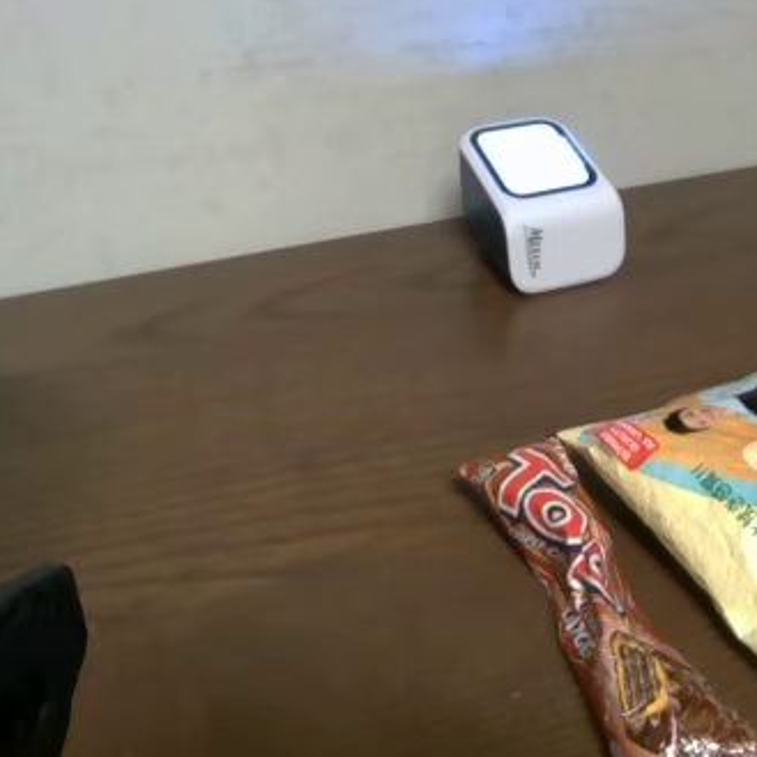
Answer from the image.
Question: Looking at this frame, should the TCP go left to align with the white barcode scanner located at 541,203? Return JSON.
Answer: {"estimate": false}

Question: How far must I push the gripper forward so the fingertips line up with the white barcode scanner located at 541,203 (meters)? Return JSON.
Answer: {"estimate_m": 0.415}

